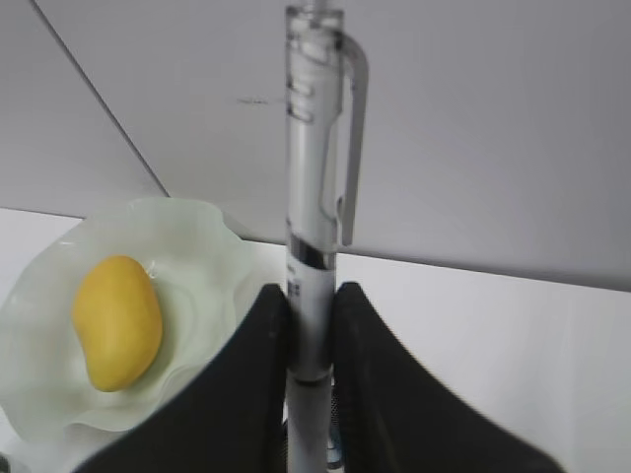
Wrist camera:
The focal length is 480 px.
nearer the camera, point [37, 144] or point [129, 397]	Point [129, 397]
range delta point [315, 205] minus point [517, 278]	-11 inches
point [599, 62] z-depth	9 inches
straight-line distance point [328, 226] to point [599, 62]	8 inches
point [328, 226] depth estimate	4 inches
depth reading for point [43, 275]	17 inches
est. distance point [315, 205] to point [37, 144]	18 inches
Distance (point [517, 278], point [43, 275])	16 inches
